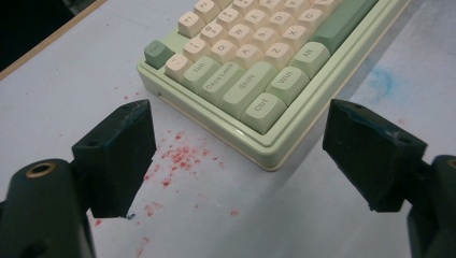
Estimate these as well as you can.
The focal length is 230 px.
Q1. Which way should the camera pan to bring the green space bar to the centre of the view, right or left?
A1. right

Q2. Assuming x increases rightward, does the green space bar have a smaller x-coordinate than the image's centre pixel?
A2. no

